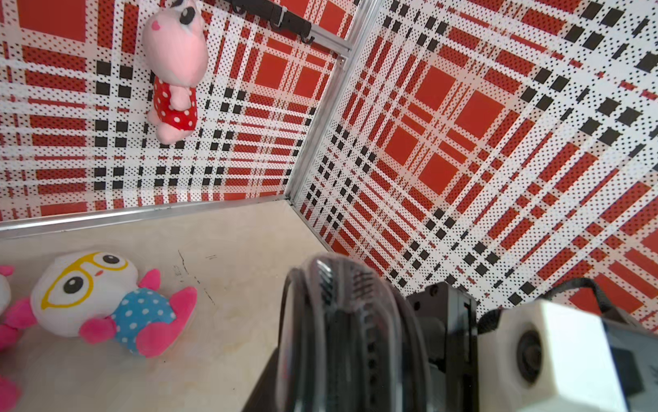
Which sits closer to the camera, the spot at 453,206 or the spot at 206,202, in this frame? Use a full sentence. The nearer to the camera, of the spot at 453,206 and the spot at 206,202, is the spot at 453,206.
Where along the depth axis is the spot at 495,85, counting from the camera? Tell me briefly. The depth at the spot at 495,85 is 54.3 cm.
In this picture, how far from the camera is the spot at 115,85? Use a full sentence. Along the camera's viewing axis, the spot at 115,85 is 47.7 cm out.
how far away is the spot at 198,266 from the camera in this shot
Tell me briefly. The depth of the spot at 198,266 is 56.9 cm.
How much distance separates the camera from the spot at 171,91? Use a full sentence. The distance from the camera to the spot at 171,91 is 43.8 cm.
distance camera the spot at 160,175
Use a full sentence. Measured from the camera, the spot at 160,175 is 64.4 cm away.
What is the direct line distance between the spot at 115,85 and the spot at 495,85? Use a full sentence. From the spot at 115,85 to the spot at 495,85 it is 70.5 cm.
